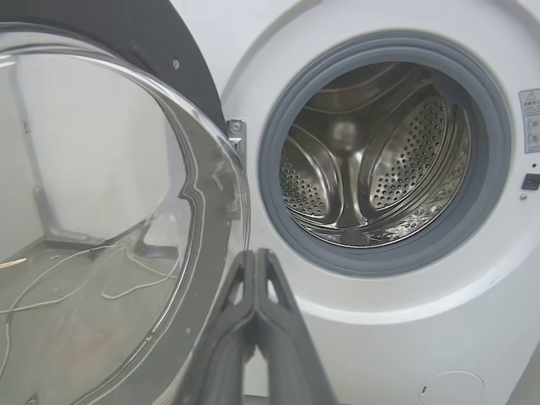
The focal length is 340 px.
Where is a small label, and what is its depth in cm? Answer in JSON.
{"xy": [530, 95], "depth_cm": 41.2}
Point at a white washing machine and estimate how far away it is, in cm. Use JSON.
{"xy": [373, 121], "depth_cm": 80.0}
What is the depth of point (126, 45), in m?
0.269
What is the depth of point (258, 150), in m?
0.480
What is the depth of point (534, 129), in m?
0.428
